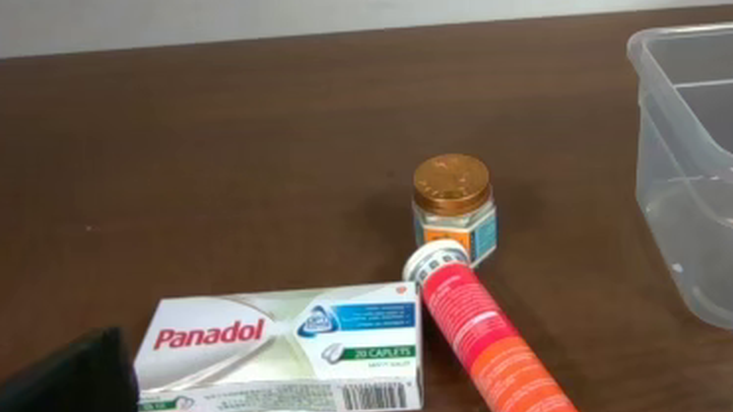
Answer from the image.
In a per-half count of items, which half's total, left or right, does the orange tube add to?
Right
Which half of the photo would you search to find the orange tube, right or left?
Right
